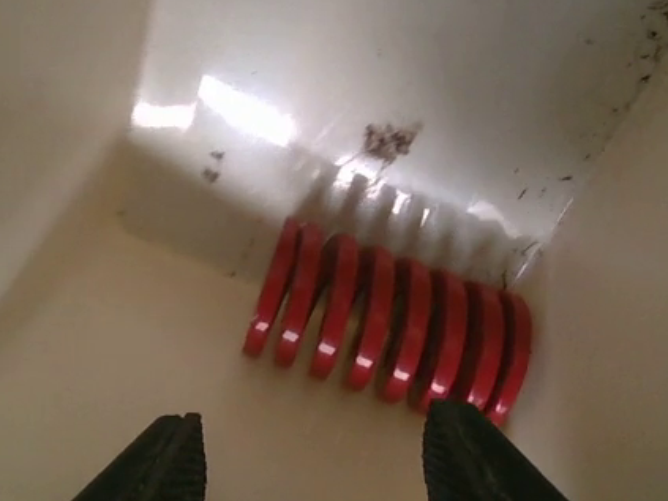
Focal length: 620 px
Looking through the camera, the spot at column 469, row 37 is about 11.0 cm away.
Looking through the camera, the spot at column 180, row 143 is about 12.5 cm away.
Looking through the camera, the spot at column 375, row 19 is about 10.9 cm away.
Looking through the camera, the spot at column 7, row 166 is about 8.3 cm away.
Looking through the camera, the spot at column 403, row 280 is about 12.5 cm away.
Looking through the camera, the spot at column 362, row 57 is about 11.3 cm away.
